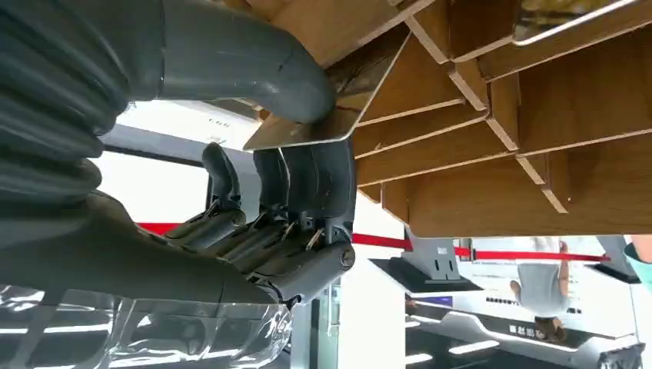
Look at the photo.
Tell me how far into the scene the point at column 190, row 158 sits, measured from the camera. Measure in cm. Roughly 317.4 cm.
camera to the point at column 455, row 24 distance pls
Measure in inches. Roughly 4.6 in.
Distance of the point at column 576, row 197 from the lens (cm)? Roughly 16.2 cm.
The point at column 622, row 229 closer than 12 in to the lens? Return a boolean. True
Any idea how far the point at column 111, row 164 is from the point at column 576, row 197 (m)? Roughly 3.232 m.
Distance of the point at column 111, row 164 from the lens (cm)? Roughly 275.9 cm.
